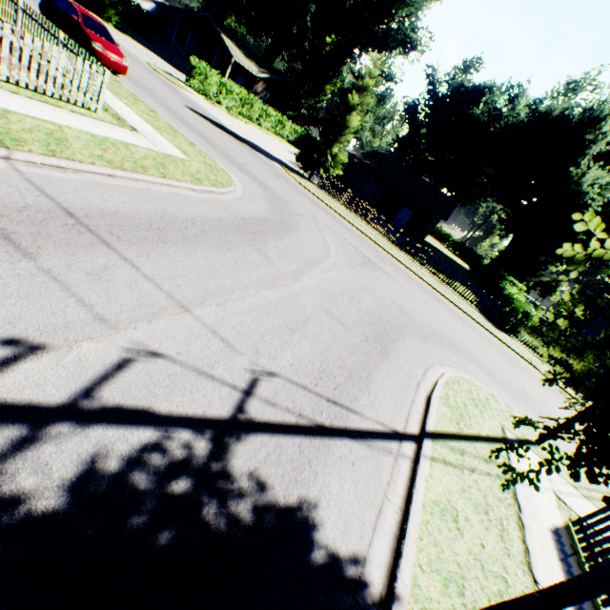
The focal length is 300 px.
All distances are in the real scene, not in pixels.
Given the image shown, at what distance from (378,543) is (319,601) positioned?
111 cm

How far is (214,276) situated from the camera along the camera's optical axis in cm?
621

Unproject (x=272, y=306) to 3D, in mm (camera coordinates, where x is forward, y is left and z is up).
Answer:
(6551, 706, -31)

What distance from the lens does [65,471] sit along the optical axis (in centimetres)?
261

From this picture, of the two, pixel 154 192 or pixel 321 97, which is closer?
pixel 154 192

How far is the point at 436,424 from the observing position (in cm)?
634

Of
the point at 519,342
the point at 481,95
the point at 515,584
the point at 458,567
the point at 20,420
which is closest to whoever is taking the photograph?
the point at 20,420

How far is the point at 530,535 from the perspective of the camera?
5.26 metres

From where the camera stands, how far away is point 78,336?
3609 mm

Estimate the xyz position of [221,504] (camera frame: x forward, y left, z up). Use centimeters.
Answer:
(308, 84, -202)

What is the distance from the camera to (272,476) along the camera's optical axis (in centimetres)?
361

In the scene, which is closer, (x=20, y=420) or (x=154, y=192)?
(x=20, y=420)

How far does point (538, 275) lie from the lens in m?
59.6

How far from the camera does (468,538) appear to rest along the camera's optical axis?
4418mm

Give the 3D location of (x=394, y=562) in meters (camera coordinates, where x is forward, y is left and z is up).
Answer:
(3.63, -1.06, -3.07)

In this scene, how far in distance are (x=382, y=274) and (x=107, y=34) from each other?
1788cm

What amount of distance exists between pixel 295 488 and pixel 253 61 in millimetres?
50268

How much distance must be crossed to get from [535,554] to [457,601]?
2479 mm

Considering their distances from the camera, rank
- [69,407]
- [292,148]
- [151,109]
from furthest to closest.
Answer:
[292,148] → [151,109] → [69,407]

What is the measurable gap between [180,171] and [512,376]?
49.0 ft

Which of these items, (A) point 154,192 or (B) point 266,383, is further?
(A) point 154,192

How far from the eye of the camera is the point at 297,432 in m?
4.33

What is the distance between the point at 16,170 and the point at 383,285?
11.2 meters
